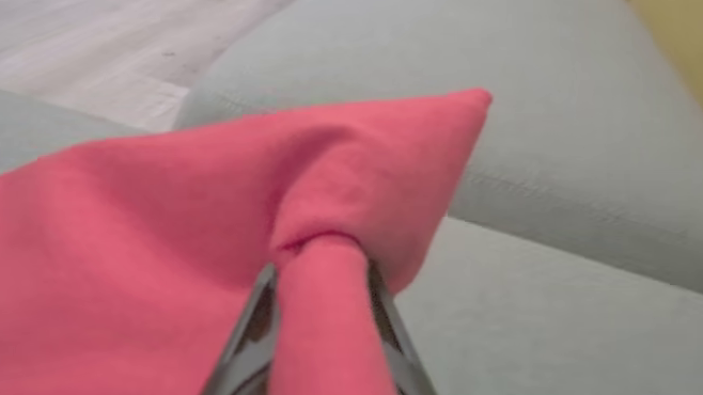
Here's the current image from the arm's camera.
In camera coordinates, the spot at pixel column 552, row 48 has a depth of 25.8 inches.
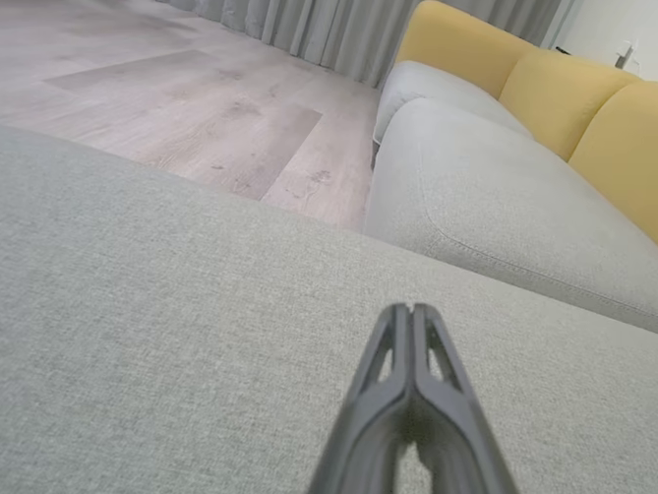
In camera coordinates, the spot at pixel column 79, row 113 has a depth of 55.9 inches.
